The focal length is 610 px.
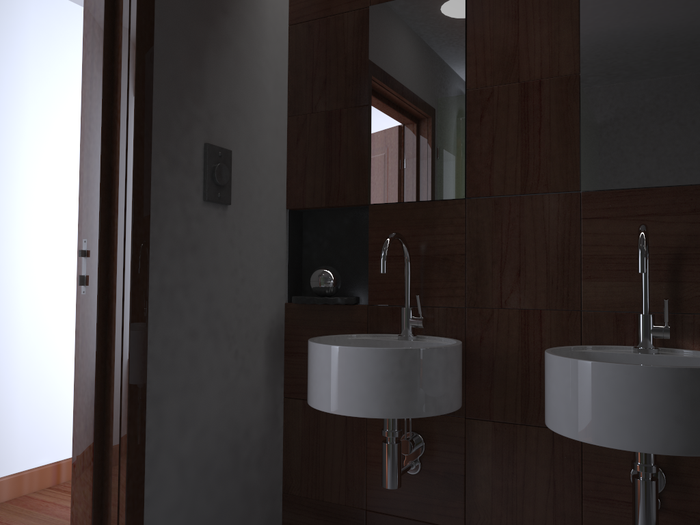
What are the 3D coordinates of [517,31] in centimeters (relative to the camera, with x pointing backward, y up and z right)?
(-171, 65, 47)

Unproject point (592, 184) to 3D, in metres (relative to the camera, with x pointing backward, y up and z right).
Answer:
(-1.60, 0.21, 0.64)

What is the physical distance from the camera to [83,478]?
4.84ft

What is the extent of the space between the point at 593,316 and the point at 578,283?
0.09 metres

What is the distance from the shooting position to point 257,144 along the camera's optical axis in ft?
6.31

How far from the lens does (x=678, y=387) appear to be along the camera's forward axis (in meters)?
1.14

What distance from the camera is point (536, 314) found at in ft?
5.45

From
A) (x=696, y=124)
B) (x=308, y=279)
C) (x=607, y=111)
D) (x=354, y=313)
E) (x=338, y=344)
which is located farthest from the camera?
(x=308, y=279)

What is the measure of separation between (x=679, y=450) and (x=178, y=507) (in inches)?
47.5

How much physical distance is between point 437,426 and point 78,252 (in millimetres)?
1100

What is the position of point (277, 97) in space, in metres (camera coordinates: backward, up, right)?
(-2.03, 0.55, -0.24)

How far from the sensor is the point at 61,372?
3081 mm

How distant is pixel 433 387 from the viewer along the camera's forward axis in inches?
57.7

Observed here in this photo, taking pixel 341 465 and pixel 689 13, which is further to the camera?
pixel 341 465

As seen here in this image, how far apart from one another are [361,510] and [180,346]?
0.79 metres

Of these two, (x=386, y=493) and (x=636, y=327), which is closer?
(x=636, y=327)

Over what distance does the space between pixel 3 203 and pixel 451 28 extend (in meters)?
2.21

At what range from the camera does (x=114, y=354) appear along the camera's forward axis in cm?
148

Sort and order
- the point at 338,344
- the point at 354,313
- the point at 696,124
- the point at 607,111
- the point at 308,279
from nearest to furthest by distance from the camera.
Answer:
the point at 696,124 < the point at 607,111 < the point at 338,344 < the point at 354,313 < the point at 308,279

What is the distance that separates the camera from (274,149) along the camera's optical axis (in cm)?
201

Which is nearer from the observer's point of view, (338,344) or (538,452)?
(538,452)

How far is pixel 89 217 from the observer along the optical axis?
150 centimetres

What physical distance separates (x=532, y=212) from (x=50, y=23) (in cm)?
265
